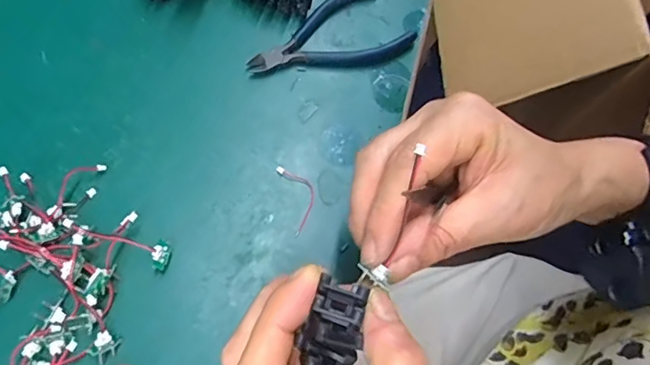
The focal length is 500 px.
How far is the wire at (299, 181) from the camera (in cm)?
30.6
